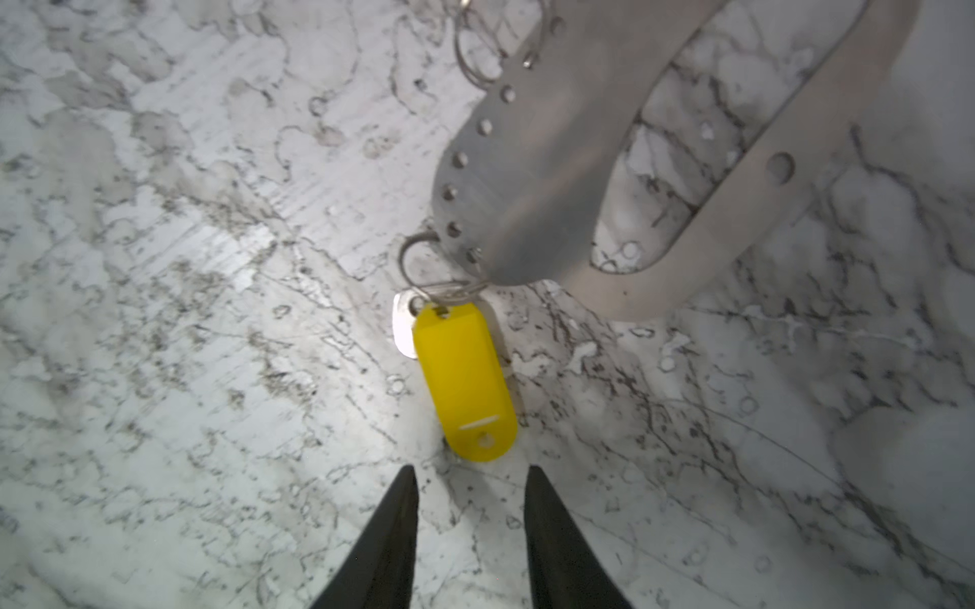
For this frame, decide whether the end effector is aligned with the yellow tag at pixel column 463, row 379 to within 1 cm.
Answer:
no
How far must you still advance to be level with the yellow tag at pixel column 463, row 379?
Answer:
1.5 cm
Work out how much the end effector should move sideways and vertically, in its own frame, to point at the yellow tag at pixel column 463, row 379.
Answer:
left 0.1 cm; up 2.2 cm
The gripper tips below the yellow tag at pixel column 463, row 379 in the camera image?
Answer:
yes
